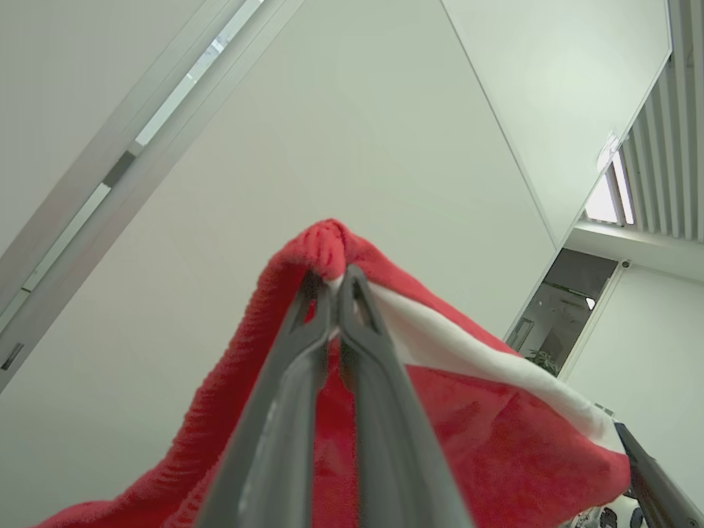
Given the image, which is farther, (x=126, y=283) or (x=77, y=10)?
(x=126, y=283)

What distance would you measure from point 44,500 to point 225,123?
542 millimetres

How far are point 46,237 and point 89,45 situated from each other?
20.3 centimetres

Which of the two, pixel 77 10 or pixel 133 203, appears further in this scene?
pixel 133 203

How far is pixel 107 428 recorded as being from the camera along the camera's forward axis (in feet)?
1.577

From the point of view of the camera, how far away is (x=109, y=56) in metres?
0.363

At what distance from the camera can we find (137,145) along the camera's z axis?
404 mm

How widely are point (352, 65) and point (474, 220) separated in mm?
425

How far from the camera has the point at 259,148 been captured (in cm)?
49.2

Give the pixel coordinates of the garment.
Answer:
[485, 426]

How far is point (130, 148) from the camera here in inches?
15.77

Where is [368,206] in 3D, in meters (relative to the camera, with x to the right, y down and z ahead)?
(0.026, -0.096, 0.635)

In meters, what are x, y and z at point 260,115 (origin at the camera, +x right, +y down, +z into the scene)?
(-0.117, -0.191, 0.480)

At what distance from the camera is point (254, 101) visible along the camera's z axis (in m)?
0.470

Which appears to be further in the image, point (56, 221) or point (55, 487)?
point (55, 487)

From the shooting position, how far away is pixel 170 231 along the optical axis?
45.6 centimetres

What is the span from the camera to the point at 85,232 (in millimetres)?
401

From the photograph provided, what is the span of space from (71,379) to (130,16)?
0.418 metres
